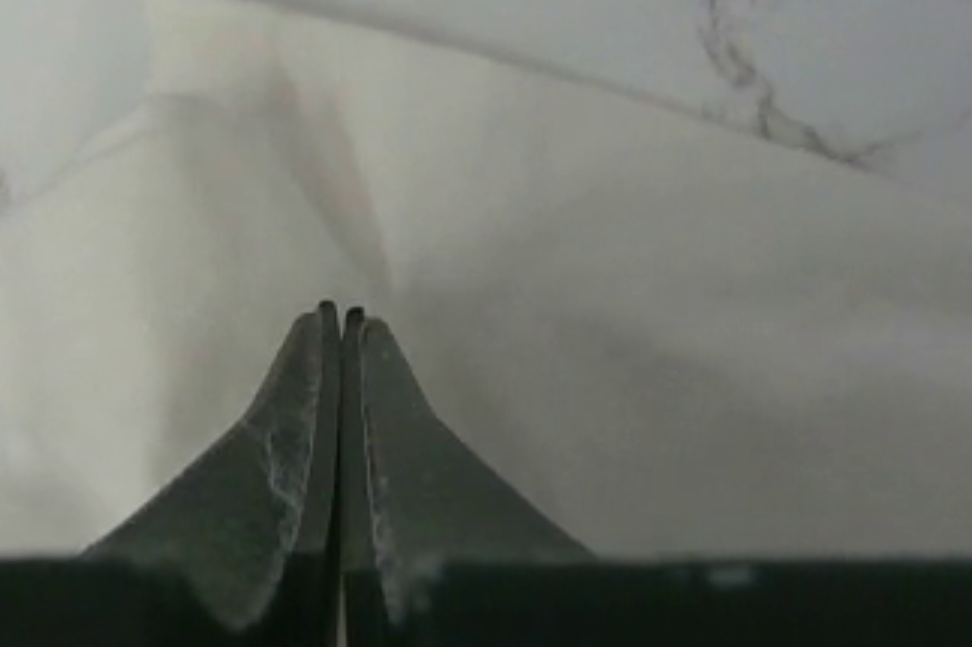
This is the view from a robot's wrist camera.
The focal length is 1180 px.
Along the viewing direction, how far away is the cloth @ <714, 341>? In millimetres, please. Answer: approximately 139 mm
Sideways adjustment for the cloth @ <714, 341>? In millimetres, please. Answer: right by 44 mm
